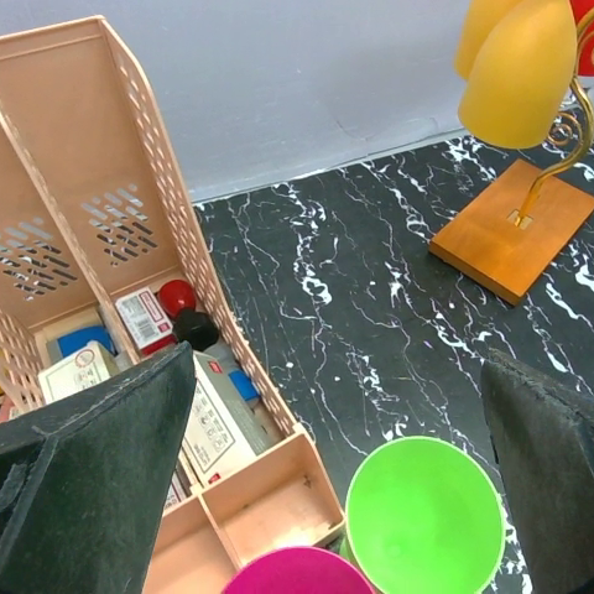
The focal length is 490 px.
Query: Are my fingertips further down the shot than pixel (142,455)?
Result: no
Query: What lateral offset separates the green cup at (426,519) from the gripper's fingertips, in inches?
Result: right: 2.2 in
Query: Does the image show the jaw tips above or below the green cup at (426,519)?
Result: above
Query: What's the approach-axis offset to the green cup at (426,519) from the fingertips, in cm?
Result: 1.0 cm
